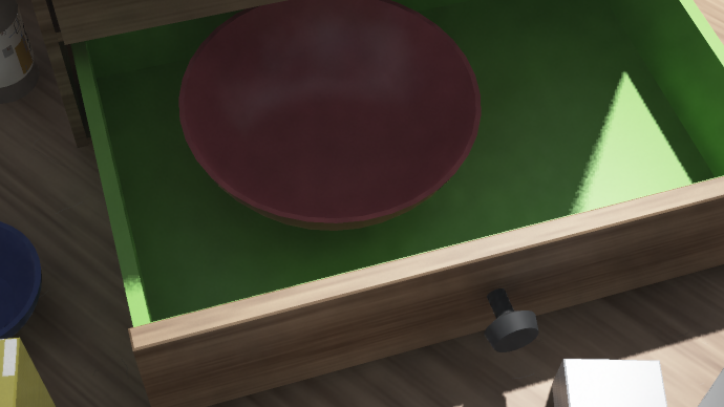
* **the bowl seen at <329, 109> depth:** 648 mm
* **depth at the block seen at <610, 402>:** 523 mm
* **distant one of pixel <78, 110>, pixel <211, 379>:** pixel <78, 110>
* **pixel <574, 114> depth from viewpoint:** 658 mm
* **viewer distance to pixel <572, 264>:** 538 mm
